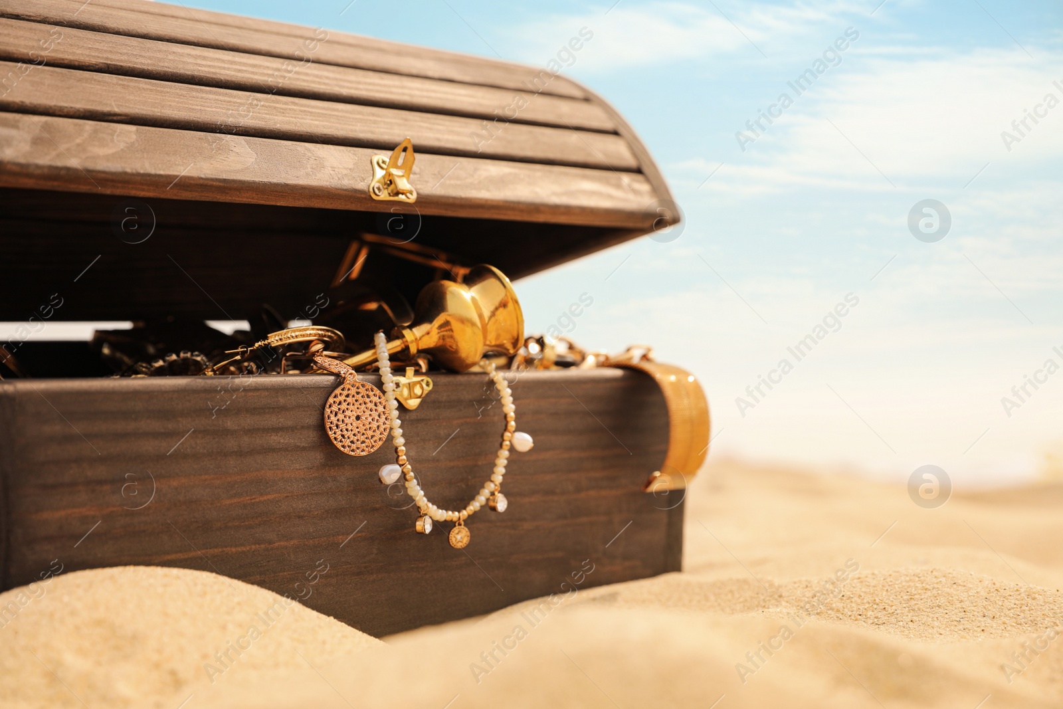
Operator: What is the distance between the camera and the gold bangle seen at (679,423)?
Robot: roughly 17.1 inches
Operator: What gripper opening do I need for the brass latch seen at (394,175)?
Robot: roughly 0.7 inches
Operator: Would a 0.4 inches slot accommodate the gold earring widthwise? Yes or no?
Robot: no
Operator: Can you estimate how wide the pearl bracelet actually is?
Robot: roughly 2.2 inches
